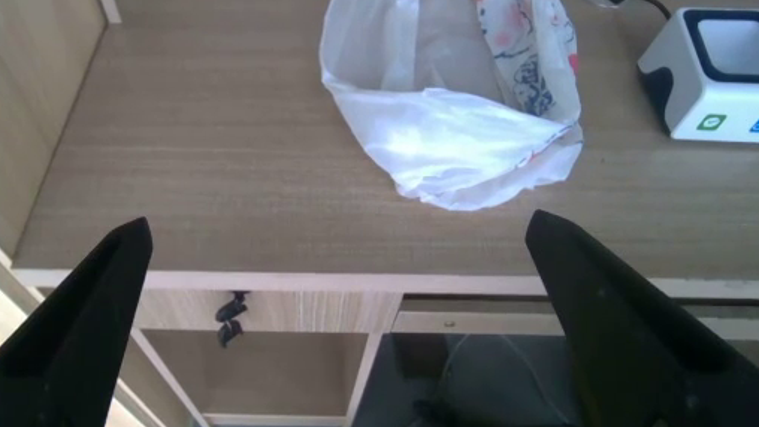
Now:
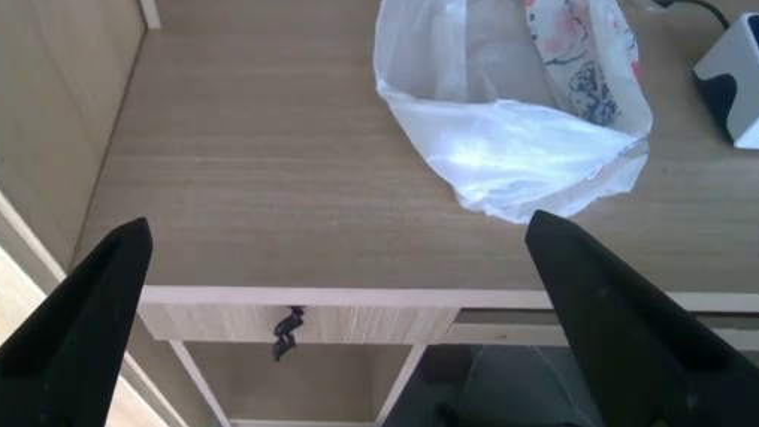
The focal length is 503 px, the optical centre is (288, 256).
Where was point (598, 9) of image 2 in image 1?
[539, 4]
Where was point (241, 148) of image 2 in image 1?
[190, 138]
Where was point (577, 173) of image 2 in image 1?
[507, 161]
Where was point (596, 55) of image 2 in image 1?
[537, 48]
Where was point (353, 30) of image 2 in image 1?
[309, 25]
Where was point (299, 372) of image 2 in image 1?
[269, 365]
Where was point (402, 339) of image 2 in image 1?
[352, 327]
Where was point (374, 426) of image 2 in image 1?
[346, 420]
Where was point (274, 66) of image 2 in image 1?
[229, 60]
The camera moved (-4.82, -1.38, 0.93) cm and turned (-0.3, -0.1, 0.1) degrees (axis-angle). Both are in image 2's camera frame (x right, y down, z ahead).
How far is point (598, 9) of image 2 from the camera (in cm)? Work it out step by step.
Match in image 1: (539, 4)
Lens distortion: small
With the camera's turn undone = (539, 4) rotated by (0.3, 0.1, -0.1) degrees = (540, 0)
Shift in x = 540 - 598 = -58 px
Pixels from centre = 540 - 288 = 252 px
Depth = (focal length * move right - pixels from centre * move ahead) / shift = (503 * (-4.82) - 252 * 0.93) / (-58) = (-2424.46 - 234.36) / (-58) = -2658.82 / (-58) = 45.8 cm
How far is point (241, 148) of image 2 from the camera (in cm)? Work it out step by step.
Match in image 1: (190, 138)
Lens distortion: small
With the camera's turn undone = (190, 138) rotated by (0.3, 0.1, -0.1) degrees = (191, 135)
Shift in x = 191 - 241 = -50 px
Pixels from centre = 191 - 288 = -97 px
Depth = (focal length * move right - pixels from centre * move ahead) / shift = (503 * (-4.82) - (-97) * 0.93) / (-50) = (-2424.46 - (-90.21)) / (-50) = -2334.25 / (-50) = 46.7 cm
